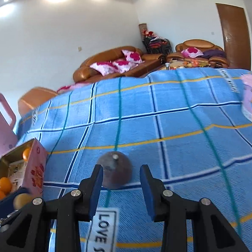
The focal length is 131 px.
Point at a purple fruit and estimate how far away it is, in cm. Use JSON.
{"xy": [114, 171], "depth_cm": 14.4}
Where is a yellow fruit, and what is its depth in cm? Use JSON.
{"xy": [21, 200], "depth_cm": 8.2}
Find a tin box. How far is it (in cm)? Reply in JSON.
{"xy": [34, 173], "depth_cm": 18.7}
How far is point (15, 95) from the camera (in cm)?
159.7
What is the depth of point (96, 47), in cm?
241.0
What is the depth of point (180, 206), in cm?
6.3
